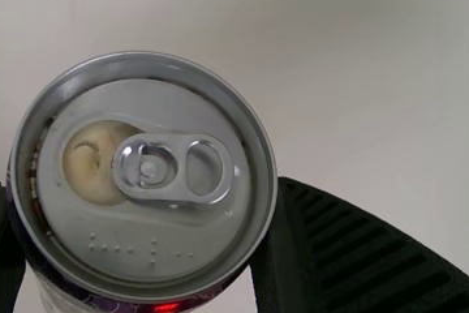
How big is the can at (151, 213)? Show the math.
Real span ≈ 5.8 cm
Endpoints: (80, 64), (196, 306)
Span in the image = √((196 - 80)² + (306 - 64)²) = 268 px
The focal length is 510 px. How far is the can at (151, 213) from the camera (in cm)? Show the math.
Depth = focal length · real span / span in the image = 510 · 5.8 / 268 = 11.0 cm
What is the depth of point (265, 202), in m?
0.11
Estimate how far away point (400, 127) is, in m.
0.40
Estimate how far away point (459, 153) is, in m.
0.40
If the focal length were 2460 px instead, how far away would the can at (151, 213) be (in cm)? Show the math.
Depth = focal length · real span / span in the image = 2460 · 5.8 / 268 = 53.2 cm
